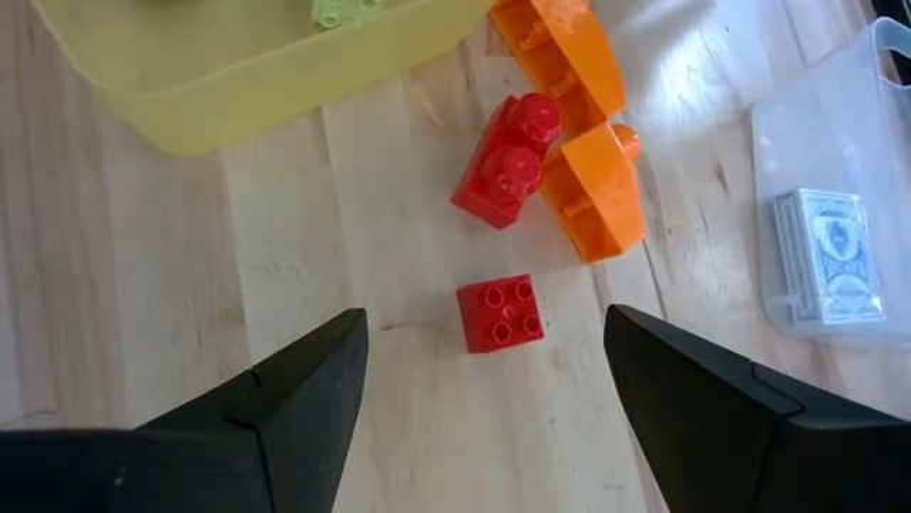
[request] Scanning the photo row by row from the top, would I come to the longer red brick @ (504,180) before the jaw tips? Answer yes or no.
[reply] Yes.
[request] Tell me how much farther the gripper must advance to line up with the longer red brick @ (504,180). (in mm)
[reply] Approximately 115 mm.
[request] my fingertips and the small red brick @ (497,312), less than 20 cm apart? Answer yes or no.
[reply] Yes
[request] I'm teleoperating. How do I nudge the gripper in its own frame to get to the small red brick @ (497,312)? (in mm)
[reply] Move the gripper 10 mm to the right, 45 mm down and 94 mm forward.
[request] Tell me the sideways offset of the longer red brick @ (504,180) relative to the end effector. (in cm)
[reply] 1.3 cm to the right, approximately.
